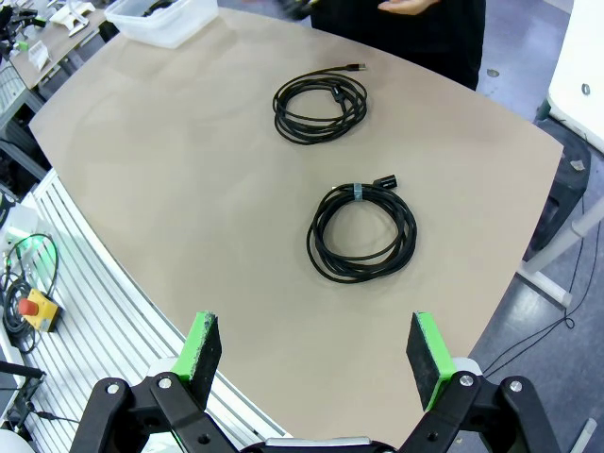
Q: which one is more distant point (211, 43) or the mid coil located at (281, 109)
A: Point (211, 43).
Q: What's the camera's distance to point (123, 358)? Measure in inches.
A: Roughly 23 inches.
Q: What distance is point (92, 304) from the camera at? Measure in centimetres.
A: 64 centimetres.
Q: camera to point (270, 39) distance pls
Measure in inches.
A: That's 26 inches.
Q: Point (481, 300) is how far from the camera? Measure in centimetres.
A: It's about 38 centimetres away.
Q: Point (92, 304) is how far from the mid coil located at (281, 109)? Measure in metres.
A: Close to 0.57 metres.
